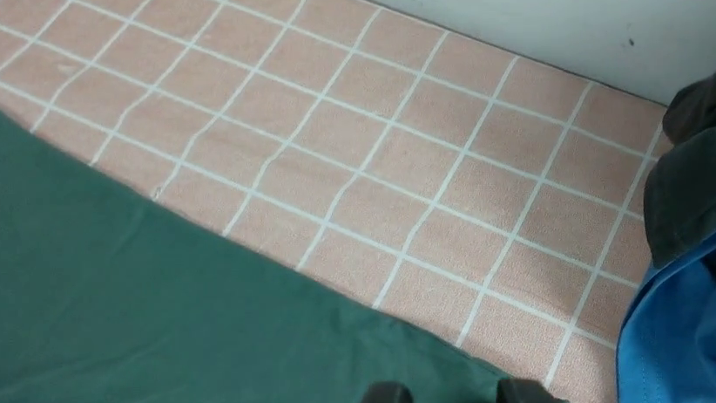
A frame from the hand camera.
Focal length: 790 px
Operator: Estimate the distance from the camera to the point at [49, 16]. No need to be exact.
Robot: Roughly 56 cm
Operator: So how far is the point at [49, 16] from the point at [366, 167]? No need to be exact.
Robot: Roughly 25 cm
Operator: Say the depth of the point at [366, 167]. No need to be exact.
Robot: Roughly 46 cm
